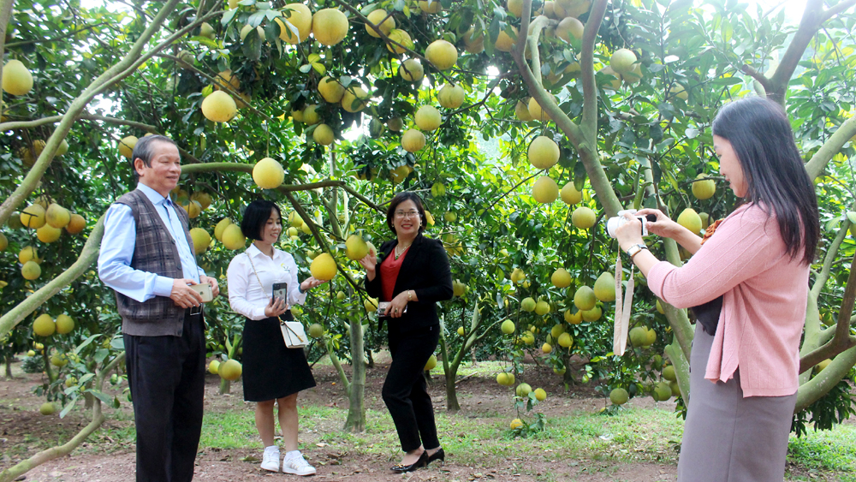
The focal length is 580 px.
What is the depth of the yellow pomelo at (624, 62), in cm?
245.7
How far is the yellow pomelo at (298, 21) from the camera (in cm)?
211.5
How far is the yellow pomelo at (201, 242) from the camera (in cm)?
306.1
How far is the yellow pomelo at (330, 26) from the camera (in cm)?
217.0
